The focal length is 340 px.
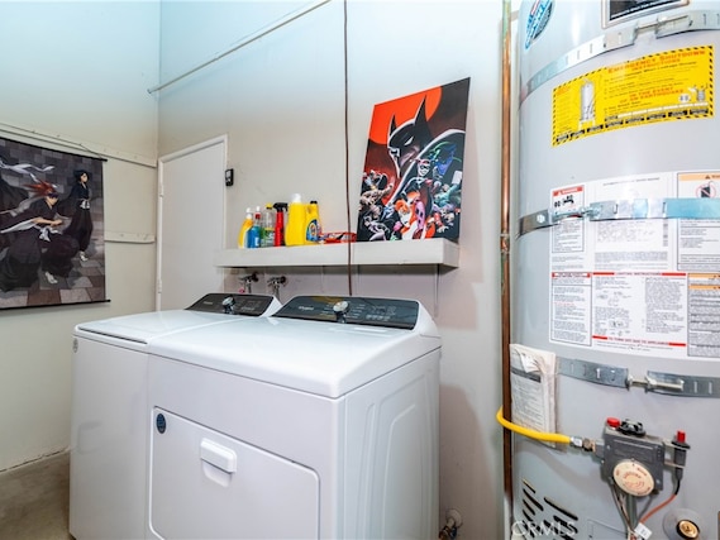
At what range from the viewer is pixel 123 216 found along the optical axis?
2.56 m

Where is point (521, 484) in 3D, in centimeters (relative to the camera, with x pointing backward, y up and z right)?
(-107, -66, 50)

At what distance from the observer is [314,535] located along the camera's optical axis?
0.76 metres

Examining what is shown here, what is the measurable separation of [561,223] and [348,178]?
1076 millimetres

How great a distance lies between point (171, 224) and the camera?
263 cm

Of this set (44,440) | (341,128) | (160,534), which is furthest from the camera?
(44,440)

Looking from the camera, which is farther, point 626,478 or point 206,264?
point 206,264

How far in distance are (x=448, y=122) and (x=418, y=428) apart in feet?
4.04

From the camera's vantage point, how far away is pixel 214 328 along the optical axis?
1255 millimetres

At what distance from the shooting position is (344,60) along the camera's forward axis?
5.97 feet

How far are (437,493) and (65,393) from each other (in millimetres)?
2541

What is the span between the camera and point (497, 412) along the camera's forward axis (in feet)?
4.12

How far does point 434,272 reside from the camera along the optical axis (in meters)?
1.55

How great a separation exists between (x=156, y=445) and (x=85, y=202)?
6.83 feet

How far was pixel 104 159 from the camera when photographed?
2429 mm

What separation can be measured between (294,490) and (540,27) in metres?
1.43

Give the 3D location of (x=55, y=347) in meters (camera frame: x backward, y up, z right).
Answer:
(-2.20, -0.53, -2.10)

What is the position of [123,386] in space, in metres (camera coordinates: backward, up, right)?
(-1.18, -0.42, -0.86)

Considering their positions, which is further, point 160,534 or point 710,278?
point 160,534

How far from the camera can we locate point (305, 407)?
766mm

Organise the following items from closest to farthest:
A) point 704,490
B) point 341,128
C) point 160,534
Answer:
point 704,490 → point 160,534 → point 341,128

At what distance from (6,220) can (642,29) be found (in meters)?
3.05
